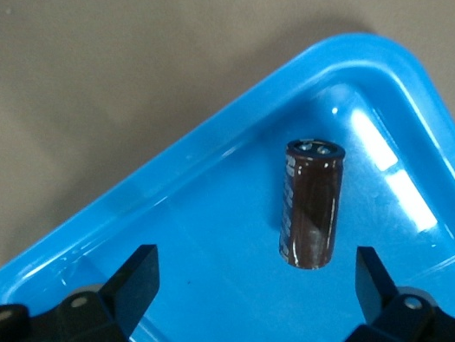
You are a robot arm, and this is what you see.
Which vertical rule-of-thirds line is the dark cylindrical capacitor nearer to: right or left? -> right
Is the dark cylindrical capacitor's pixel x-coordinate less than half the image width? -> no
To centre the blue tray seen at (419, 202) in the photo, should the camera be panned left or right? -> right
